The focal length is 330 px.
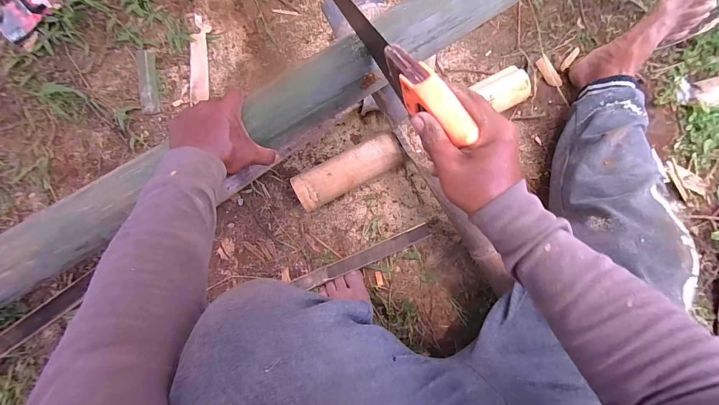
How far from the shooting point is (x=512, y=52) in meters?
0.71

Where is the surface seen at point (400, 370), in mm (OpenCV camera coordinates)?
(36, 147, 288)

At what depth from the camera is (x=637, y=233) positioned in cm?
41.8

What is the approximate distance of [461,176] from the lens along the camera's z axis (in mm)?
291

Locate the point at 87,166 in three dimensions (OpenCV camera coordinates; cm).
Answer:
(-55.2, -7.4, 66.4)

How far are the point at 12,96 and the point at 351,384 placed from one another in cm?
91.8

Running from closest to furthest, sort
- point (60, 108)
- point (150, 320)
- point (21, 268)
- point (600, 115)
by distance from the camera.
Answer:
point (150, 320)
point (21, 268)
point (600, 115)
point (60, 108)

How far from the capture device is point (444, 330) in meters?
0.61

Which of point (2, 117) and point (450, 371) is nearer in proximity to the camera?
point (450, 371)

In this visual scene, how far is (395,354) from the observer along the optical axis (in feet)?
0.99

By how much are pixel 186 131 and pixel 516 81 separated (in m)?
0.57

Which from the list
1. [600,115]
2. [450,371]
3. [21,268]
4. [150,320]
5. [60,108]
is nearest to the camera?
[150,320]

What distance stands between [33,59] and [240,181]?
52.8 centimetres

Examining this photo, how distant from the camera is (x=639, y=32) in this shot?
589mm

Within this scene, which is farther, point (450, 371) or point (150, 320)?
point (450, 371)

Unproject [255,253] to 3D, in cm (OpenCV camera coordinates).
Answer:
(-20.0, 9.8, 63.0)

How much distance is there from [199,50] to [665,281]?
88.2 centimetres

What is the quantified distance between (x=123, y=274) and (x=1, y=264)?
36.2 centimetres

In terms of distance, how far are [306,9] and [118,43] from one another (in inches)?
16.28

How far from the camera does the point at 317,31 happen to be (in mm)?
723

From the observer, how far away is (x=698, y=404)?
0.710ft

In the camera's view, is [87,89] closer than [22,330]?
No

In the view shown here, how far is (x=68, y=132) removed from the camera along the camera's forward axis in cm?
66.9
